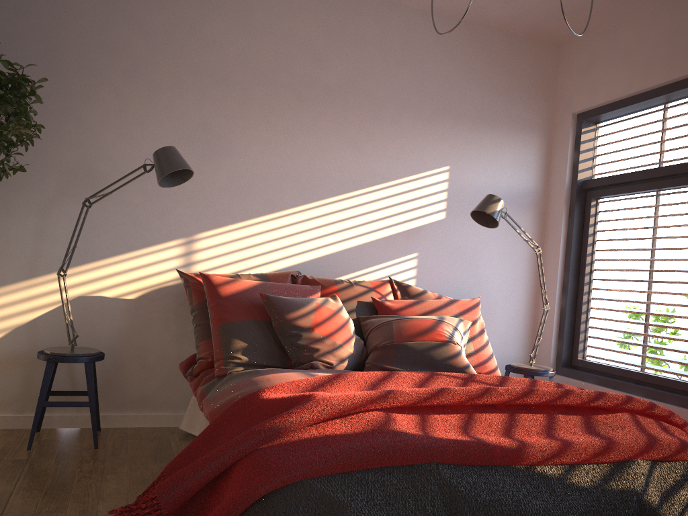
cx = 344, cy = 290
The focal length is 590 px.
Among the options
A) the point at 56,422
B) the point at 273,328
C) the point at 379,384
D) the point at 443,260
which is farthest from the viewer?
the point at 443,260

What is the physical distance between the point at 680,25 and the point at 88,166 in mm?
3607

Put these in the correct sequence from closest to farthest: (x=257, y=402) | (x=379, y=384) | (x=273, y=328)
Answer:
(x=257, y=402), (x=379, y=384), (x=273, y=328)

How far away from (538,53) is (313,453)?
12.8 feet

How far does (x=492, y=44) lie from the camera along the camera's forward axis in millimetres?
4353

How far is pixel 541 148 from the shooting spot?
4542 millimetres

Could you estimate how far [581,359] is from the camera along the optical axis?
4362 mm

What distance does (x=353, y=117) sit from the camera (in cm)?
401

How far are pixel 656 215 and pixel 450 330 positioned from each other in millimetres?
1695

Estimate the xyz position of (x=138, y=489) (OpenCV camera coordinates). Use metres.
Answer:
(-0.91, 0.88, 2.63)

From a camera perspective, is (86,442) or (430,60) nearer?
(86,442)

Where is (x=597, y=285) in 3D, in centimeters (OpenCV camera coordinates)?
(182, -3, 428)

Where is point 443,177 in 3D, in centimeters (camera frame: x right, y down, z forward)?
(71, -82, 427)

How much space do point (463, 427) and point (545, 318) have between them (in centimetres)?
236

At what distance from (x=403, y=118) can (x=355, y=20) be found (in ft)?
2.35

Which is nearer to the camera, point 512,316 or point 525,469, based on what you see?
point 525,469

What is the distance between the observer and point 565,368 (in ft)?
14.3

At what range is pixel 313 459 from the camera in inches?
67.3

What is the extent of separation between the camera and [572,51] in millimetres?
4430

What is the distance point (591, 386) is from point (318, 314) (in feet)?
6.78

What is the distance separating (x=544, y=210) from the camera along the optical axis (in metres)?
4.58

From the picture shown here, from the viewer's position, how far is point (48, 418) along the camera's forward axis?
11.3 ft

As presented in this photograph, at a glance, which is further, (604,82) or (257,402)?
(604,82)
